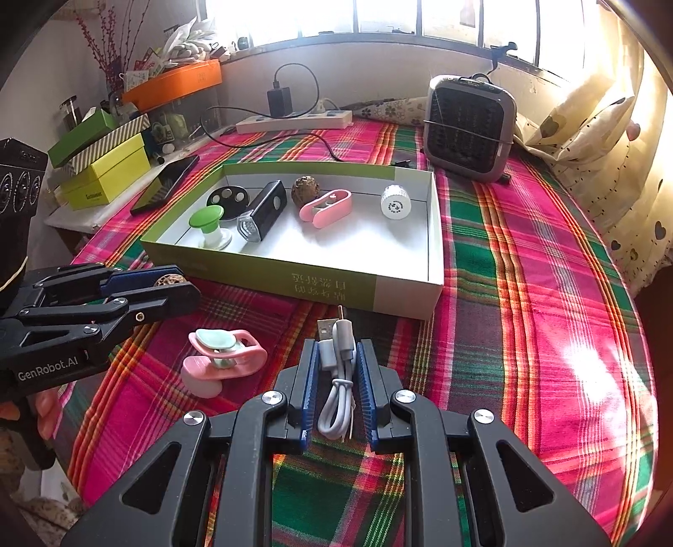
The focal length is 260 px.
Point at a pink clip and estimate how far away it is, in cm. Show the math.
Location: (330, 208)
Endpoints: (304, 221), (351, 196)
Apparent size = √((351 − 304)² + (221 − 196)²) = 53 px
True size ≈ 4.8 cm
Depth = focal length × true size ÷ apparent size = 260 × 4.8 ÷ 53 = 23.5 cm
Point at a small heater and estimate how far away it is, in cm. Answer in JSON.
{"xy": [470, 120], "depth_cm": 23.2}
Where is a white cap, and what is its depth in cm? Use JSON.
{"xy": [396, 202], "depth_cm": 21.2}
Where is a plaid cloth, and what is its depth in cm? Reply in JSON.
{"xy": [533, 335], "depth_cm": 14.1}
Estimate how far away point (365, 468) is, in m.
0.102
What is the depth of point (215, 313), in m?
0.172
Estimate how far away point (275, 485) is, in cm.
9.8
